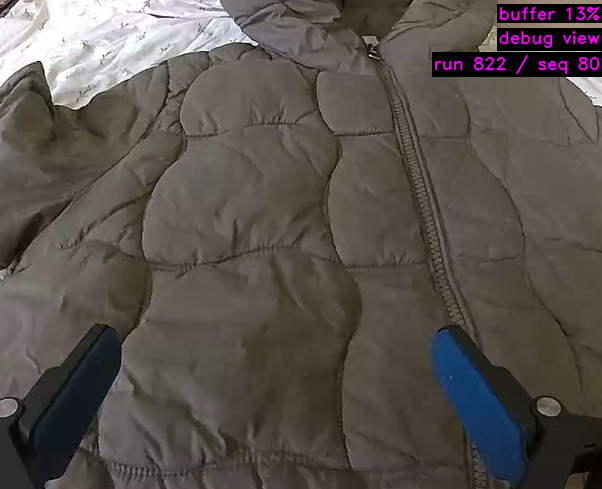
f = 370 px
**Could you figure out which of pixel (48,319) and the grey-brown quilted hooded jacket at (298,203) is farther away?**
grey-brown quilted hooded jacket at (298,203)

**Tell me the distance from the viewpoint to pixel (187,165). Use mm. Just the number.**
208

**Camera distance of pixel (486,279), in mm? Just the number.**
171

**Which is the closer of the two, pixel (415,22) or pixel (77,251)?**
pixel (77,251)

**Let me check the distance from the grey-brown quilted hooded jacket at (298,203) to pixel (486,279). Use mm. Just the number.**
107

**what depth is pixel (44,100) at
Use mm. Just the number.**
217

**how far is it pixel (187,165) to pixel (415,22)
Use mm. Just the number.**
253

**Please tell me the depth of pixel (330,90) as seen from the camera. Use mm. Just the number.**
256

